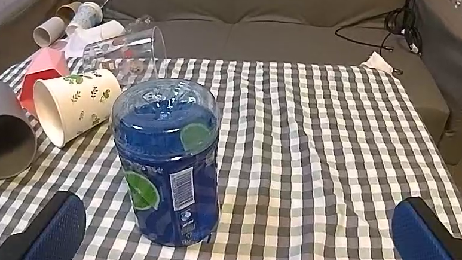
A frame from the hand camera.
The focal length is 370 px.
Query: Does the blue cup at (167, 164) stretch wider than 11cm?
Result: no
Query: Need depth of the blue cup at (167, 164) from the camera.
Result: around 8.4in
